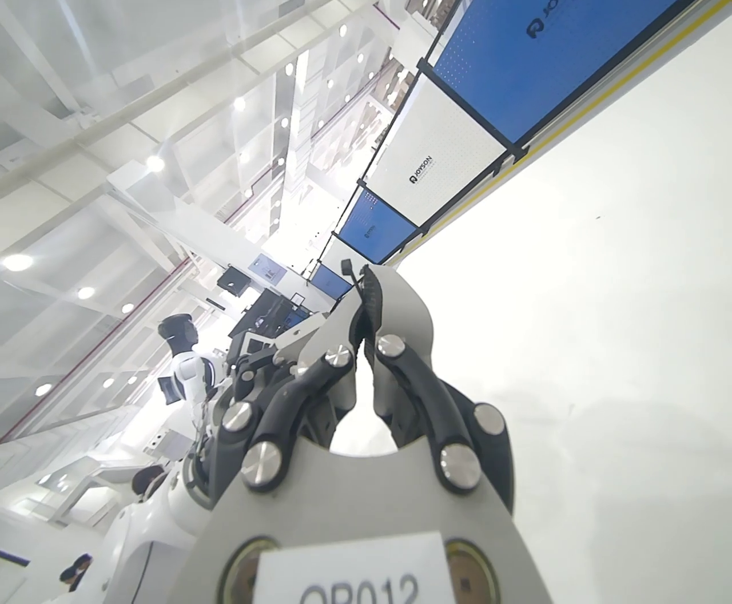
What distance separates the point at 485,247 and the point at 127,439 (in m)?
7.94

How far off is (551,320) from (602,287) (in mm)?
41

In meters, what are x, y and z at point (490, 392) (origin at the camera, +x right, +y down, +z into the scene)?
(0.104, 0.089, 0.221)

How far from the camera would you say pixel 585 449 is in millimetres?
142

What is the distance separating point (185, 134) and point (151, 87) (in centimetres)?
103.6

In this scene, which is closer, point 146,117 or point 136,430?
point 146,117

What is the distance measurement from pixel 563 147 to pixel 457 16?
2.05 meters

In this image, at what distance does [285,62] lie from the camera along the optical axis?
5.58 m

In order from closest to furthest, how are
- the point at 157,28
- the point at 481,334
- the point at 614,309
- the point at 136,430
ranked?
the point at 614,309
the point at 481,334
the point at 157,28
the point at 136,430

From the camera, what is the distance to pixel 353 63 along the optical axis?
6904 millimetres

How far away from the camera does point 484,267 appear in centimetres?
35.0

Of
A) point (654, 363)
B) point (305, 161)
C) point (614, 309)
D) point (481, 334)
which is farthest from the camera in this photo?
point (305, 161)

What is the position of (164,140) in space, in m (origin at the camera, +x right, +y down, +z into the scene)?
(-3.723, -2.692, 4.612)

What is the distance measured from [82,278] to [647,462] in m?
7.54

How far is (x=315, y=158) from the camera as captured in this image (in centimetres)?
689.6

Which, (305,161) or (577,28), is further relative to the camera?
(305,161)

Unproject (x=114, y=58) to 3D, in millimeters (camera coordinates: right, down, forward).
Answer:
(-4216, -3788, 4127)

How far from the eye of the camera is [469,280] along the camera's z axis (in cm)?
36.5

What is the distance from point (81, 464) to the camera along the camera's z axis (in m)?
4.84

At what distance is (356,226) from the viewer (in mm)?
3709

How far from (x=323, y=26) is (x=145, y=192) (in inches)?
214.09

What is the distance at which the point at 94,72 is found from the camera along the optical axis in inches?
158.91

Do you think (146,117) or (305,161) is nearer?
(146,117)
